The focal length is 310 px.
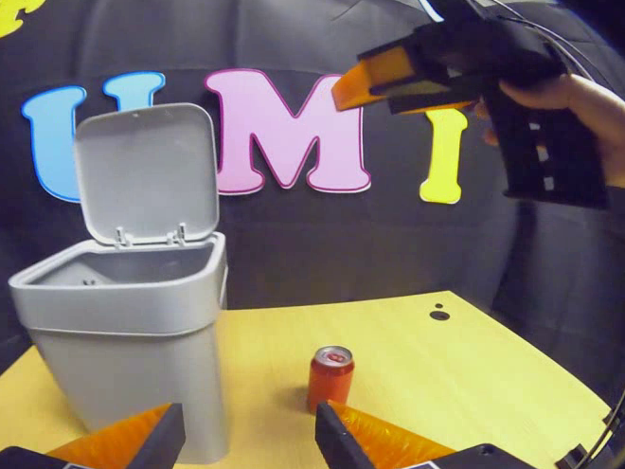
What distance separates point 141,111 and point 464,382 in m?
0.72

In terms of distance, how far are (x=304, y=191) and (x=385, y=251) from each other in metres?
0.28

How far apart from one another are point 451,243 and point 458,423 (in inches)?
23.01

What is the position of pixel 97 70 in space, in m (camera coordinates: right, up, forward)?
(-0.411, 0.417, 0.426)

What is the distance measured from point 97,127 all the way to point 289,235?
47.0cm

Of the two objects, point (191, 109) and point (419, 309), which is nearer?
point (191, 109)

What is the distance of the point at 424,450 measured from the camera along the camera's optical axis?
0.08 m

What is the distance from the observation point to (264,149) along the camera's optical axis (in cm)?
59.6

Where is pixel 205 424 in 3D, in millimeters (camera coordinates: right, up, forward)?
(-101, -223, 240)

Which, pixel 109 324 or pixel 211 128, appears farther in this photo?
pixel 211 128

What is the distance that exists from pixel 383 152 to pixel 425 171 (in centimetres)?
13.6

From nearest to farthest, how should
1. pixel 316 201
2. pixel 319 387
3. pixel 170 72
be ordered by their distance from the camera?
pixel 319 387 < pixel 170 72 < pixel 316 201

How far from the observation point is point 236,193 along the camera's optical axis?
1.992 feet

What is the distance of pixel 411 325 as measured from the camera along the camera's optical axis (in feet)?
2.24

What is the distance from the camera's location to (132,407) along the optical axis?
21.0cm

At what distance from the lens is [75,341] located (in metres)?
0.18

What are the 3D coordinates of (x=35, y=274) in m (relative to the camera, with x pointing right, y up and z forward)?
(-0.277, -0.037, 0.209)

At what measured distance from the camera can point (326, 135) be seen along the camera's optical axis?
0.62m

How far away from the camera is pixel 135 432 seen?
82mm

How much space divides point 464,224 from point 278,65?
0.68 metres

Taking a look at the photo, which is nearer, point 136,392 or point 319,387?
point 136,392

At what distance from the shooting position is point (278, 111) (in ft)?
1.90

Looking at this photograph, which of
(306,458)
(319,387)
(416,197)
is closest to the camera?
(306,458)
